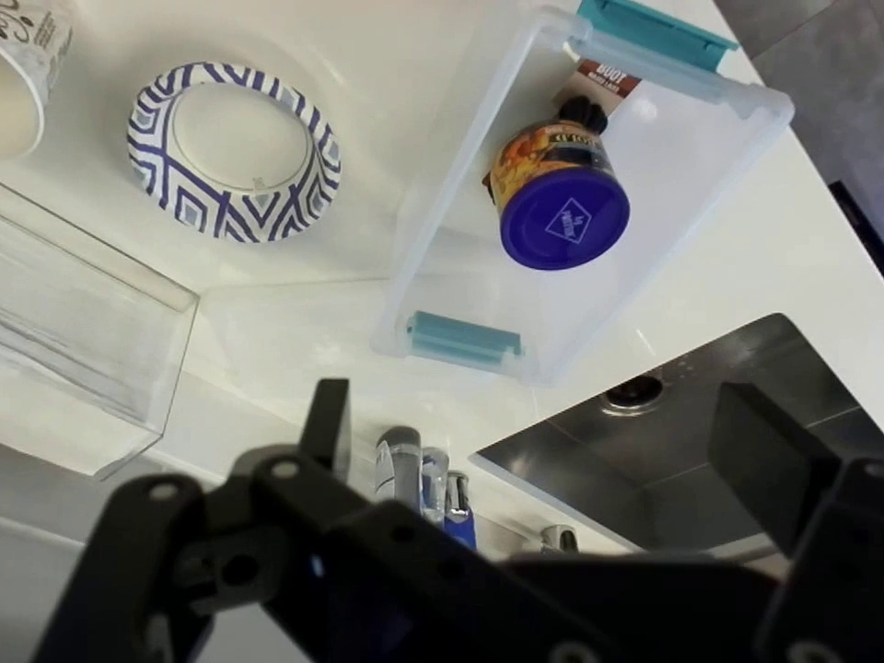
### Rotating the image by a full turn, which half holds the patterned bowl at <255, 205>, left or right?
left

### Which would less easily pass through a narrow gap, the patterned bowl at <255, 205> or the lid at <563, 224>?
the patterned bowl

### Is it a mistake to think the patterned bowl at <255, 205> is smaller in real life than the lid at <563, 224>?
yes

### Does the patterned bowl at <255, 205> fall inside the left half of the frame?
yes

